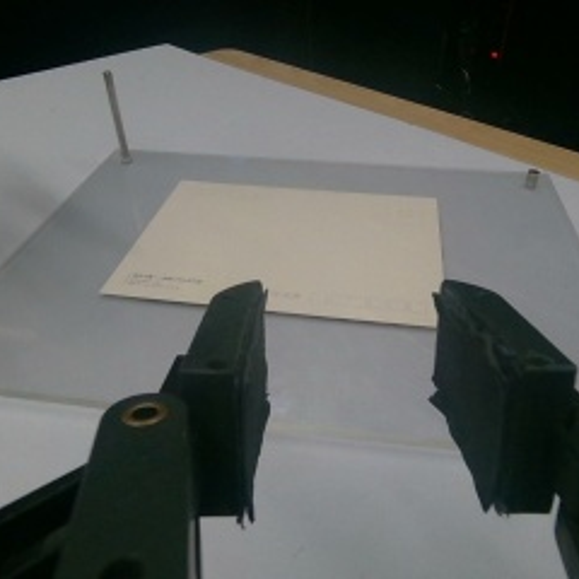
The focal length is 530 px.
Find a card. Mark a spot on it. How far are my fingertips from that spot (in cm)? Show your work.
Where the fingertips would meet: pixel (347, 319), depth ≈ 11.2 cm
Card: pixel (290, 247), depth ≈ 31.9 cm
Ahead = object depth − fingertip depth = 31.9 − 11.2 = 20.7 cm
Right of the fingertips ≈ -1.8 cm
Down from the fingertips ≈ -3.2 cm
Distance = √(ahead² + right² + down²) = √(20.7² + (-1.8)² + (-3.2)²) = 21.0 cm
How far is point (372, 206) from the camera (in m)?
0.36
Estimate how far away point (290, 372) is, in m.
0.24
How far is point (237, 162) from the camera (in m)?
0.41
